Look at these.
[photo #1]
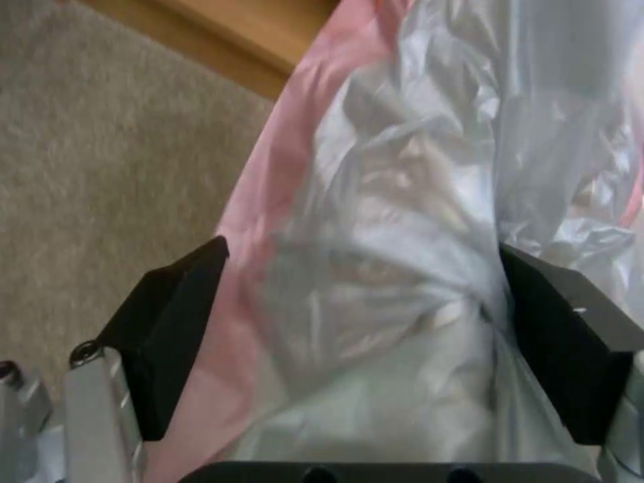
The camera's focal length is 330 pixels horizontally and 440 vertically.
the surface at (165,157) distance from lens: 37.4 cm
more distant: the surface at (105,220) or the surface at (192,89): the surface at (192,89)
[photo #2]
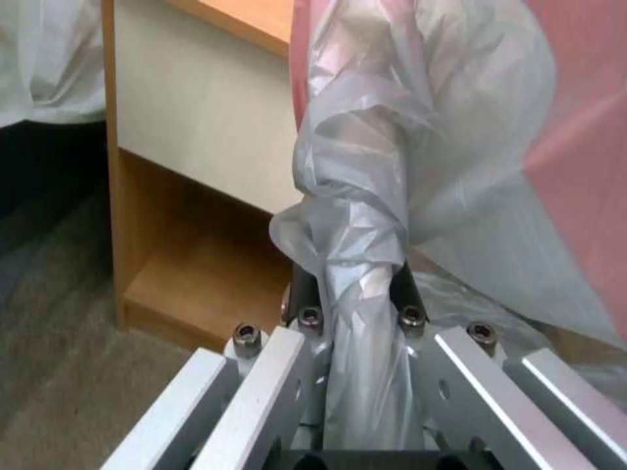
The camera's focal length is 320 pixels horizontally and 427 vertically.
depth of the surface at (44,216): 61.8 cm
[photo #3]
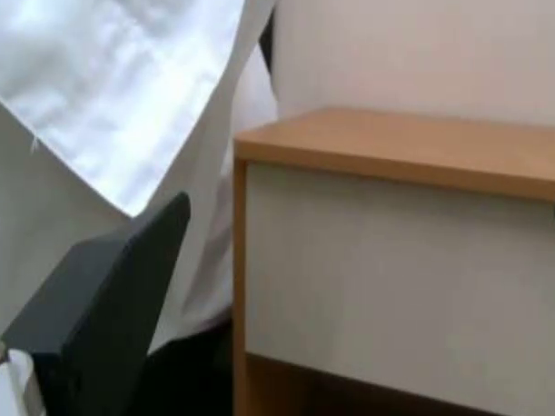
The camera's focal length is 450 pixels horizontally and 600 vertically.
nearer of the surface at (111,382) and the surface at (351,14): the surface at (111,382)
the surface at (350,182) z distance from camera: 37.7 cm
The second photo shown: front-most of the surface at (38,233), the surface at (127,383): the surface at (127,383)
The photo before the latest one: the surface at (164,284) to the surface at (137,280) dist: 4.4 cm
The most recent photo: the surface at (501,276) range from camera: 34.3 cm
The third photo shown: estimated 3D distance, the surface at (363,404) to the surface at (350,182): 46.8 cm
